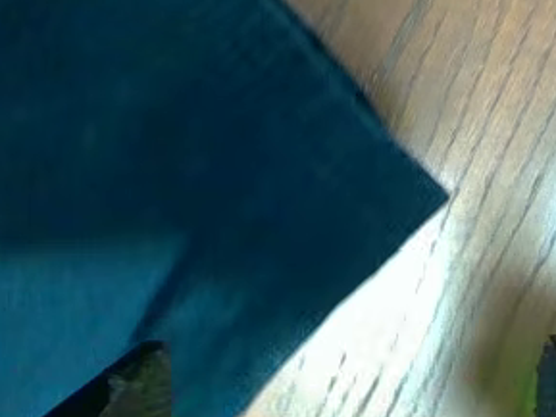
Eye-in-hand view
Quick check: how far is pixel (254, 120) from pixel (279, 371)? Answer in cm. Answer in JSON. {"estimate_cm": 6.3}
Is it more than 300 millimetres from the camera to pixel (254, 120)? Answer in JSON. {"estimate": false}
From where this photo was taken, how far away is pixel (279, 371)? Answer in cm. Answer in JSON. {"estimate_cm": 15.8}
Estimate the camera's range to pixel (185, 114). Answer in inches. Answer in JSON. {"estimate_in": 5.5}
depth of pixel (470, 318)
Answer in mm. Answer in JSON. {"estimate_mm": 153}
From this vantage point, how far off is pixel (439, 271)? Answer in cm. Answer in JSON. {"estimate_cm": 15.0}
